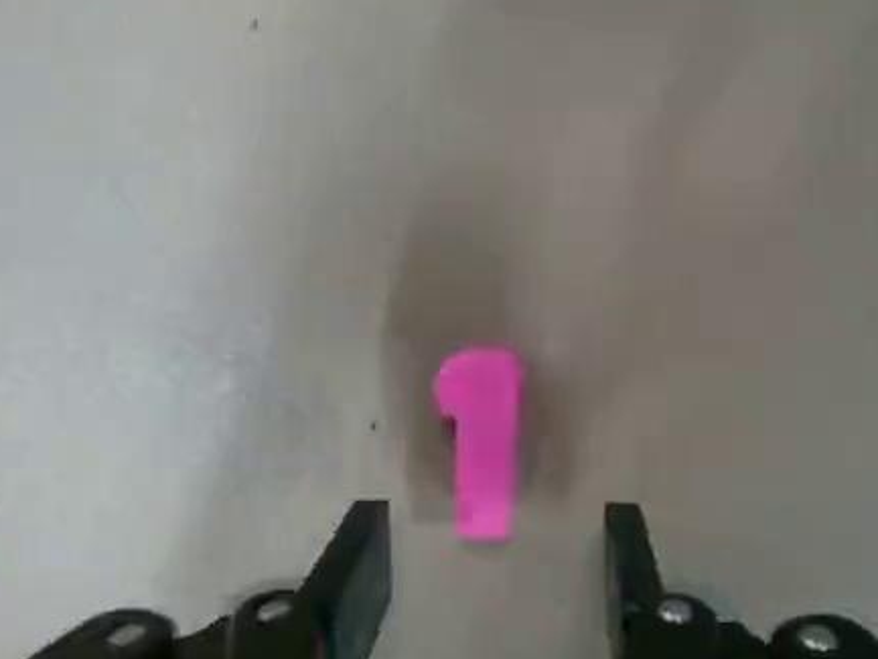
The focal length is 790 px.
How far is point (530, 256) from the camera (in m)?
0.162
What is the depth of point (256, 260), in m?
0.165
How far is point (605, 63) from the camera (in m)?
0.153
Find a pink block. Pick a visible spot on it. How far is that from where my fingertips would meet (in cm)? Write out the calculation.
Where the fingertips would meet: at (499, 540), depth ~ 15.6 cm
Pink block: at (481, 380), depth ~ 15.8 cm
Ahead = object depth - fingertip depth = 15.8 - 15.6 = 0.2 cm
Right of the fingertips ~ -0.4 cm
Down from the fingertips ~ -3.2 cm
Total distance = sqrt(ahead**2 + right**2 + down**2) = sqrt(0.2**2 + (-0.4)**2 + (-3.2)**2) = 3.2 cm
